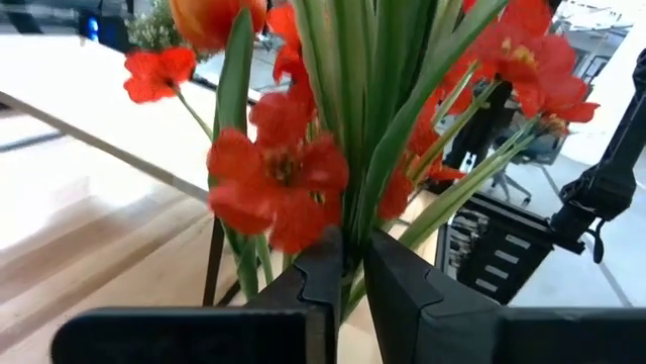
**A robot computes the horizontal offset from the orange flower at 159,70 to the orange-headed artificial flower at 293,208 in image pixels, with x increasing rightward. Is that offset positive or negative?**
Positive

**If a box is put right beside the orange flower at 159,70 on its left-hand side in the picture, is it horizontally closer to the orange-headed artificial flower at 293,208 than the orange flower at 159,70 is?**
No

